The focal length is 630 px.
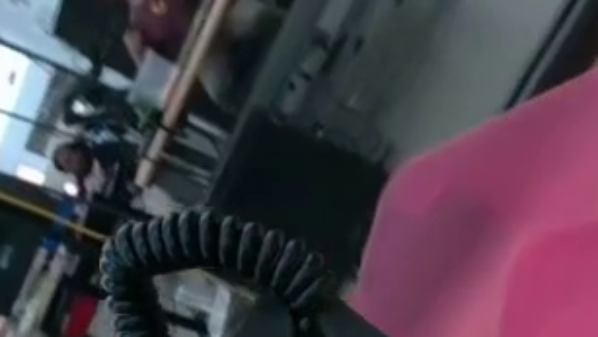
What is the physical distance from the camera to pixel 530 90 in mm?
314

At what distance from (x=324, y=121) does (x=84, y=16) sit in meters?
1.678

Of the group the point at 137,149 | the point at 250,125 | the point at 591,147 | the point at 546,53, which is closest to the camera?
the point at 591,147

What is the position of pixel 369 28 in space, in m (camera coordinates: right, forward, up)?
(0.310, 2.967, 0.631)

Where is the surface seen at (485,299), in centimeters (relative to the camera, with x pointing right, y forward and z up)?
(8.5, 29.2, -6.0)

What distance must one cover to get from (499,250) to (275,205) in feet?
6.434

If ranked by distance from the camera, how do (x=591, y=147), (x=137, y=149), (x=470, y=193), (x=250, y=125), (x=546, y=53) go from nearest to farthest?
(x=591, y=147) → (x=470, y=193) → (x=546, y=53) → (x=250, y=125) → (x=137, y=149)

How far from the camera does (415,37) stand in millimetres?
2712

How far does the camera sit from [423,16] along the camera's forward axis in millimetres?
2720

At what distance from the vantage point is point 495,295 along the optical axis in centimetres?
29.2

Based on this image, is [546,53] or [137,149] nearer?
[546,53]

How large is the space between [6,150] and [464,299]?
3.817 metres

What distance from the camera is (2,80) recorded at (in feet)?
11.853

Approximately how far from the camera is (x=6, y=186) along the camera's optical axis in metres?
2.458

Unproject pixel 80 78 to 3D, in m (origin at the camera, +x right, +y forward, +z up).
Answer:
(-1.258, 3.579, 0.513)

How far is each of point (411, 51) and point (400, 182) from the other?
2.491 metres

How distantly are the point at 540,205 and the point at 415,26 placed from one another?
259.5 centimetres

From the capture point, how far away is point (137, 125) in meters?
2.735

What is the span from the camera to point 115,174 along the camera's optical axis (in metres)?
3.062

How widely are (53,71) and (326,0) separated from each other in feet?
6.029

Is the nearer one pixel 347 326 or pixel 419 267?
pixel 347 326

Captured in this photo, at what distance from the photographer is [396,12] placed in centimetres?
300.4

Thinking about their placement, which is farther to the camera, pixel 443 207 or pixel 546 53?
pixel 546 53
